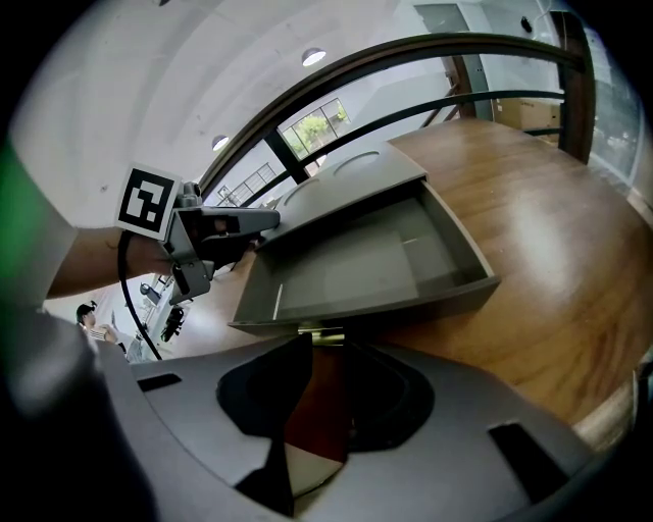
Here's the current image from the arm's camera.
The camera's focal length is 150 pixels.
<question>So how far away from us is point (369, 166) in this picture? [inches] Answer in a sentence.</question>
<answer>From the lens, point (369, 166) is about 7.7 in away.</answer>
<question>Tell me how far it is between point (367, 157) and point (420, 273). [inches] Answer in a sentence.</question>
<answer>The segment joining point (367, 157) and point (420, 273) has a length of 8.6 in.</answer>
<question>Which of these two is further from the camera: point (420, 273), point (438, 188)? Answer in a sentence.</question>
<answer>Of the two, point (420, 273) and point (438, 188), the farther is point (438, 188).</answer>
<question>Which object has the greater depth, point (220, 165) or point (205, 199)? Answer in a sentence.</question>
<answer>As for point (220, 165) and point (205, 199), the farther away is point (205, 199).</answer>
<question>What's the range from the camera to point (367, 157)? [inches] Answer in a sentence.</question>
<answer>Seen from the camera, point (367, 157) lies at a depth of 9.0 in.</answer>
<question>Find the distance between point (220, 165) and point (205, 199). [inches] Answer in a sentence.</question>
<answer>distance from point (220, 165) to point (205, 199) is roughly 10.1 in</answer>
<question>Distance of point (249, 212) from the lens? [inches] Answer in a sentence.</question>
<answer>Point (249, 212) is at a depth of 7.1 in.</answer>
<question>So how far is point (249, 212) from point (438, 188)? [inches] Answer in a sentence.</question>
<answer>Point (249, 212) and point (438, 188) are 9.9 in apart.</answer>
